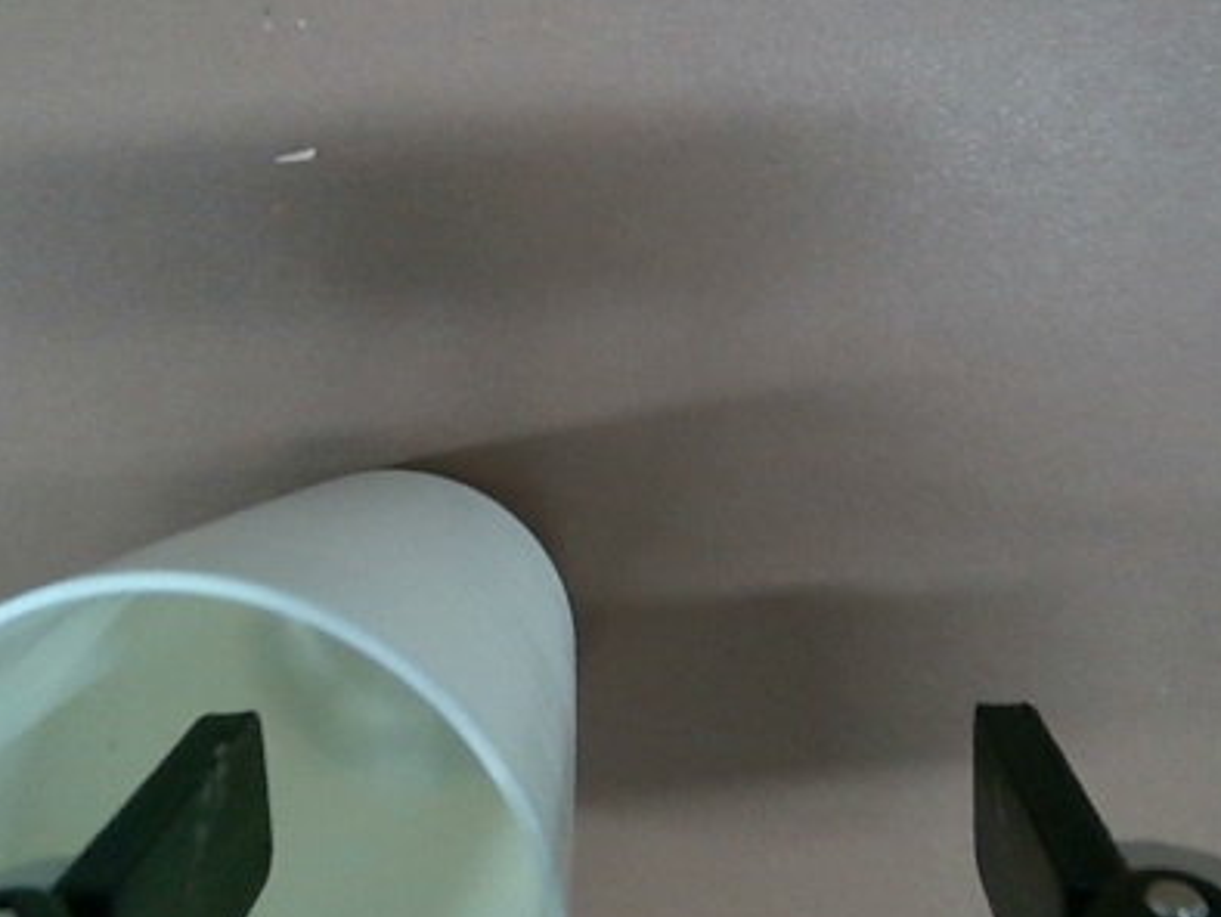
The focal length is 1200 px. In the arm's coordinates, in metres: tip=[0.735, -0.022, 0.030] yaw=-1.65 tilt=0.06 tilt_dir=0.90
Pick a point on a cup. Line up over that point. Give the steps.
Cup: pixel (385, 614)
Spot straight below the gripper: (619, 729)
Error right in the picture: about -0.018 m
Error up in the picture: about 0.031 m
Picture right, in the arm's axes = (cos(yaw), sin(yaw)) = (cos(-1.65), sin(-1.65)) = (-0.079, -0.997)
Picture up, in the arm's axes = (-sin(yaw), cos(yaw)) = (0.997, -0.079)
Move = error right * picture right + error up * picture up = -0.018 * (-0.079, -0.997) + 0.031 * (0.997, -0.079) = (0.032, 0.015) m
Target = tip + move = (0.735, -0.022) + (0.032, 0.015) = (0.767, -0.007) m
Length of the move = sqrt(0.032^2 + 0.015^2) = 0.035 m
Lined up already (within 0.02 m)? 0.035 >= 0.02, so no
